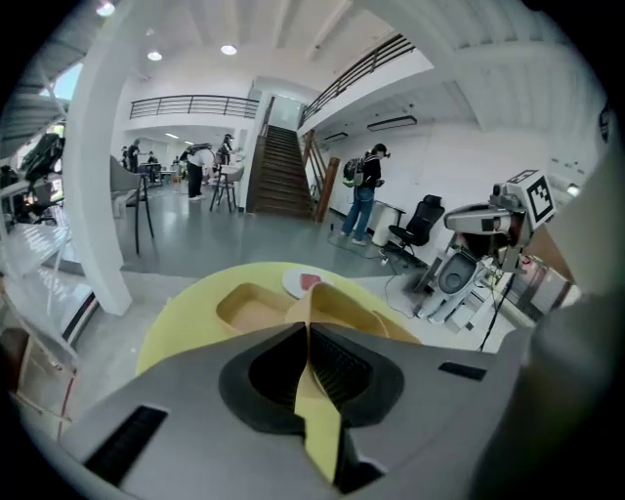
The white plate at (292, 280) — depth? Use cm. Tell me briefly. Along the camera's viewing axis, the white plate at (292, 280) is 40 centimeters out.
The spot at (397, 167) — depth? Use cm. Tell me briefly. Along the camera's viewing axis, the spot at (397, 167) is 258 centimeters out.
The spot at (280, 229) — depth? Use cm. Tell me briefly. Along the camera's viewing axis, the spot at (280, 229) is 203 centimeters out.
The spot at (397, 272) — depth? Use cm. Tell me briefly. Along the camera's viewing axis, the spot at (397, 272) is 169 centimeters out.
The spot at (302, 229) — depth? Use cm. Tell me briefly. Along the camera's viewing axis, the spot at (302, 229) is 229 centimeters out.
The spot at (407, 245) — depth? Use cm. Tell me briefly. Along the camera's viewing axis, the spot at (407, 245) is 231 centimeters out.
